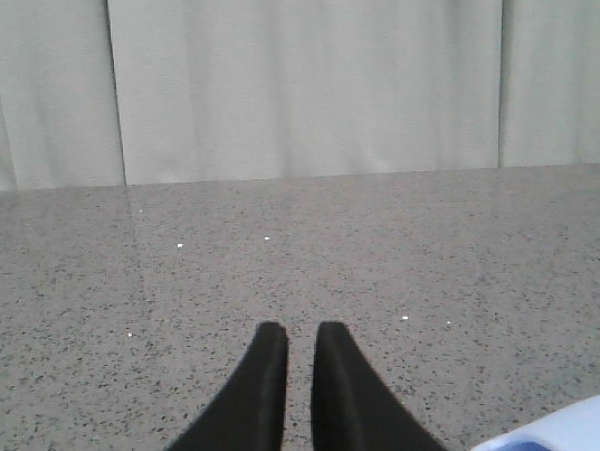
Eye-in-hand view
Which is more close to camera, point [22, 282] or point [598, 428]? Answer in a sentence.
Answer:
Between point [22, 282] and point [598, 428], the one more in the foreground is point [598, 428].
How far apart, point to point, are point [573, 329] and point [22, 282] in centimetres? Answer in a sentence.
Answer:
The real-world distance between point [573, 329] and point [22, 282] is approximately 37 cm.
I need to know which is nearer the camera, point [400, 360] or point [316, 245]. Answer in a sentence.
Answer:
Of point [400, 360] and point [316, 245], the one in front from the camera's view is point [400, 360].
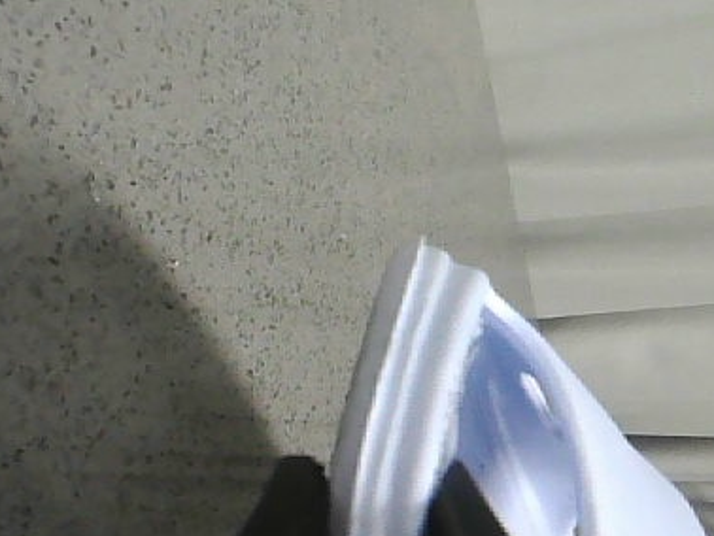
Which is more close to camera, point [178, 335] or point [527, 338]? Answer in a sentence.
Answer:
Between point [178, 335] and point [527, 338], the one more in the foreground is point [527, 338].
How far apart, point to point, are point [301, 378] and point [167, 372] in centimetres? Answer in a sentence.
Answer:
The real-world distance between point [301, 378] and point [167, 372] is approximately 9 cm.
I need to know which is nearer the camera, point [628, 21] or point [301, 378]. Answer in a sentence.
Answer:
Of point [628, 21] and point [301, 378], the one in front from the camera's view is point [301, 378].
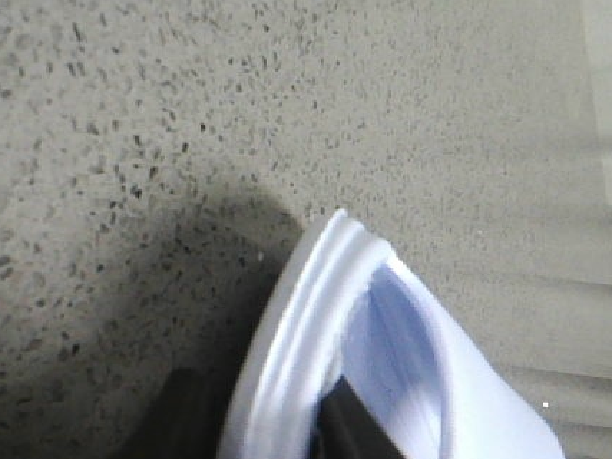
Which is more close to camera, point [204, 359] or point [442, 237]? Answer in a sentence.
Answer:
Between point [204, 359] and point [442, 237], the one more in the foreground is point [204, 359].
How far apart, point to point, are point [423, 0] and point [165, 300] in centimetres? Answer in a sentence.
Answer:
The real-world distance between point [423, 0] and point [165, 300] is approximately 18 cm.
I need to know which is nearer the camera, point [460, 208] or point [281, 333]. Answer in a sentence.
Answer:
Of point [460, 208] and point [281, 333], the one in front from the camera's view is point [281, 333].
